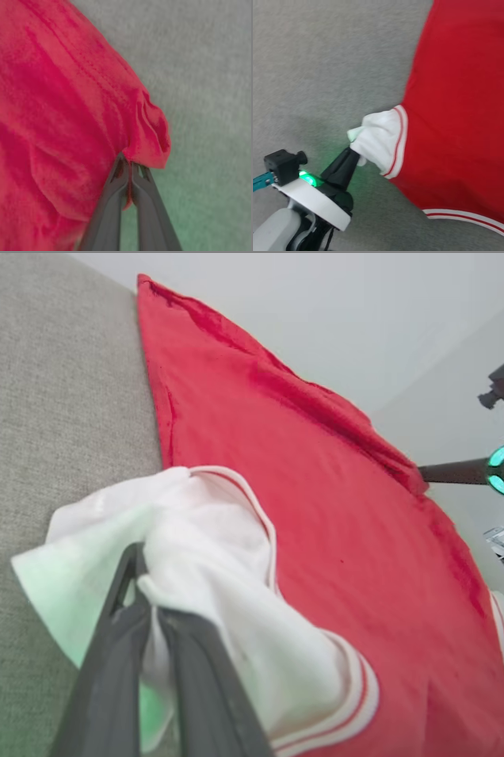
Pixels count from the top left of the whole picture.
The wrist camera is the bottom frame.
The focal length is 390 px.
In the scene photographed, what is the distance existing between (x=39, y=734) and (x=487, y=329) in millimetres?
912

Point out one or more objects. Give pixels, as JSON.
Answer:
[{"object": "white cloth", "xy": [203, 553]}]

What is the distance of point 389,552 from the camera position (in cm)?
30.9

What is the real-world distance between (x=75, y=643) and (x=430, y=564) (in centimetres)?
31.0

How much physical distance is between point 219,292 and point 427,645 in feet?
1.512

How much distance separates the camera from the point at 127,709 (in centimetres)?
5.8

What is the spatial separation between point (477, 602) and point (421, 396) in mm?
618

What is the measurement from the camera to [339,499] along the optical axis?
30.0cm

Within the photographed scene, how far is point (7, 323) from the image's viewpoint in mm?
173

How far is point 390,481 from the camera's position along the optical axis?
1.298 feet

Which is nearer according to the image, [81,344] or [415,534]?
[81,344]

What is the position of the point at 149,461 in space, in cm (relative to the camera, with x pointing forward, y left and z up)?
(18.8, 5.0, 2.2)

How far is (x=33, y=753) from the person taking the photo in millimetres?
102

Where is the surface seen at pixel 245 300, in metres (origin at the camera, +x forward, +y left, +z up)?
(0.536, 0.009, 0.278)

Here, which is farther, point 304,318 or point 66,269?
point 304,318

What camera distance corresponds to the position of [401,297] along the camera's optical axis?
0.621 metres

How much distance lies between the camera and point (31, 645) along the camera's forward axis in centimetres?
11.2

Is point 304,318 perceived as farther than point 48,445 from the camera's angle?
Yes
